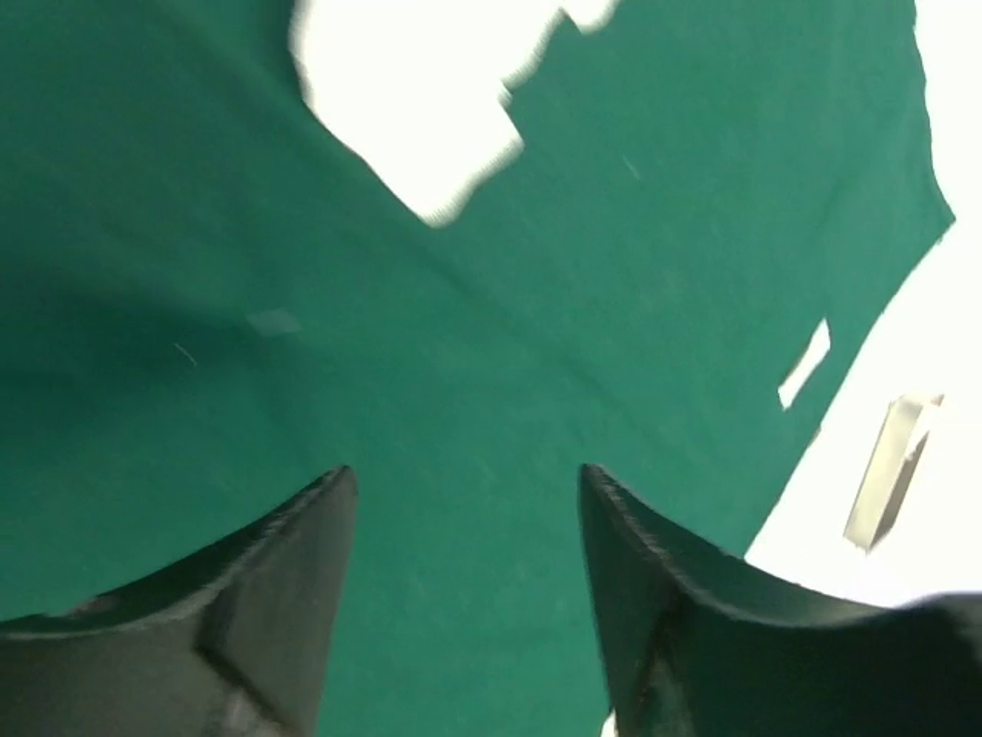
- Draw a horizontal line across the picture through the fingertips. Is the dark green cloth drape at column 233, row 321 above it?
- yes
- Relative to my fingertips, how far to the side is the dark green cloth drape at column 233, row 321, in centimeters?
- 7 centimeters to the left
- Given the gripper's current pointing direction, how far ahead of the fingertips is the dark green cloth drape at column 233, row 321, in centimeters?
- 4 centimeters
